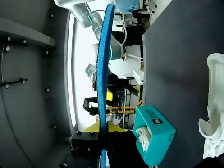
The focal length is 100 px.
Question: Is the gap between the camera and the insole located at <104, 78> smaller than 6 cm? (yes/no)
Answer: No

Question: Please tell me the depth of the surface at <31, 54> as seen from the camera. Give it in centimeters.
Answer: 186.1 cm from the camera.

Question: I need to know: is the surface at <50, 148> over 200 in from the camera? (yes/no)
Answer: No

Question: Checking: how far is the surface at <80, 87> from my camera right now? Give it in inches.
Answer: Roughly 128.6 in from the viewpoint.

